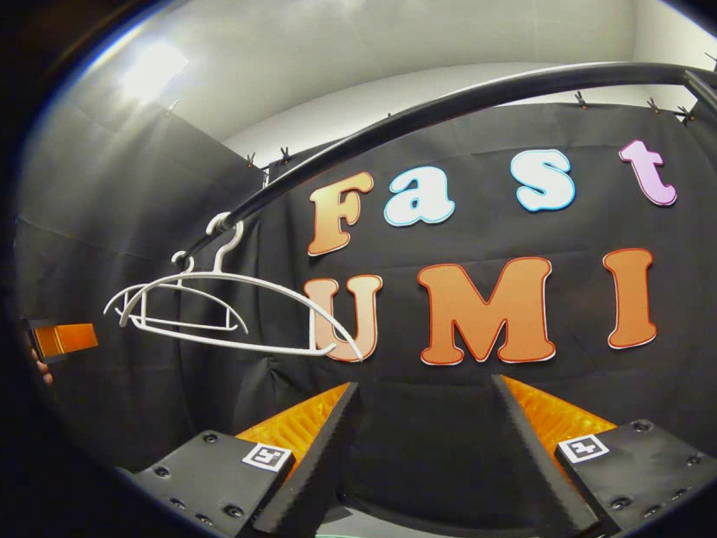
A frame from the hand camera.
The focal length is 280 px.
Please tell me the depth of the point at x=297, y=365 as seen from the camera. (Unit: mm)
1056mm
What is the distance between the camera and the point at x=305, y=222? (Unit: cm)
112cm
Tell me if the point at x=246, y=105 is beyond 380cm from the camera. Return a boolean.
false
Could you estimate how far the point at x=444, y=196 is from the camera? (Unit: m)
0.80m
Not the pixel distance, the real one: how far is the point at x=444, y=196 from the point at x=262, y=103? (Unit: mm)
2223mm
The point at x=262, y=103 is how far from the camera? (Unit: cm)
200cm
